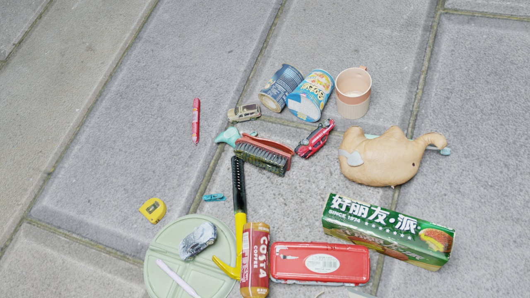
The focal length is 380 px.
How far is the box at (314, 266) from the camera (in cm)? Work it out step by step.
Opposite edges: (270, 261), (370, 264)
Actual size ≈ 20.6 cm
Size in pixels = √((370 − 270)² + (264 − 261)²) = 100 px
Depth = focal length × actual size ÷ size in pixels = 380 × 20.6 ÷ 100 = 78.3 cm
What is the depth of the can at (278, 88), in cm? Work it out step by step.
Opposite edges: (294, 67), (266, 107)
Actual size ≈ 12.8 cm
Size in pixels = √((294 − 266)² + (107 − 67)²) = 49 px
Depth = focal length × actual size ÷ size in pixels = 380 × 12.8 ÷ 49 = 99.3 cm
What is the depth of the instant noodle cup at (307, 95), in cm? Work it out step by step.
Opposite edges: (294, 115), (332, 77)
Actual size ≈ 13.5 cm
Size in pixels = √((332 − 294)² + (115 − 77)²) = 54 px
Depth = focal length × actual size ÷ size in pixels = 380 × 13.5 ÷ 54 = 95.0 cm
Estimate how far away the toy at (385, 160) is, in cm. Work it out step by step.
Opposite edges: (339, 147), (445, 146)
Actual size ≈ 23.5 cm
Size in pixels = √((445 − 339)² + (147 − 146)²) = 106 px
Depth = focal length × actual size ÷ size in pixels = 380 × 23.5 ÷ 106 = 84.2 cm
